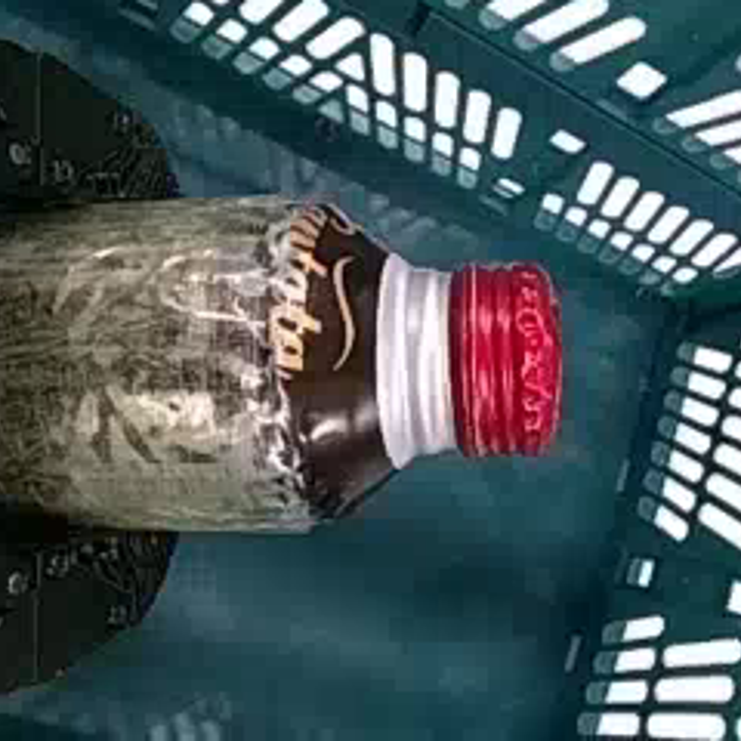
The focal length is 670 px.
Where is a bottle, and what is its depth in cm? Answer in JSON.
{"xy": [177, 365], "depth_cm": 12.3}
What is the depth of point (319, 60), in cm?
26.2
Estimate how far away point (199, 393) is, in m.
0.122
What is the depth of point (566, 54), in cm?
21.8
